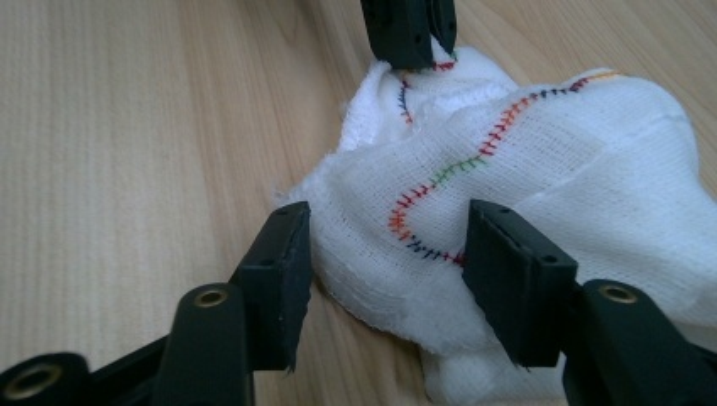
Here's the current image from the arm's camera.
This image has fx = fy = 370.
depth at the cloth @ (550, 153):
4 in.
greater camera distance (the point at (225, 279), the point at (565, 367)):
The point at (225, 279).
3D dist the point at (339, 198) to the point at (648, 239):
3 in.
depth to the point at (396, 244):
4 in.
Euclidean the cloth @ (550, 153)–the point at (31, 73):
6 in.
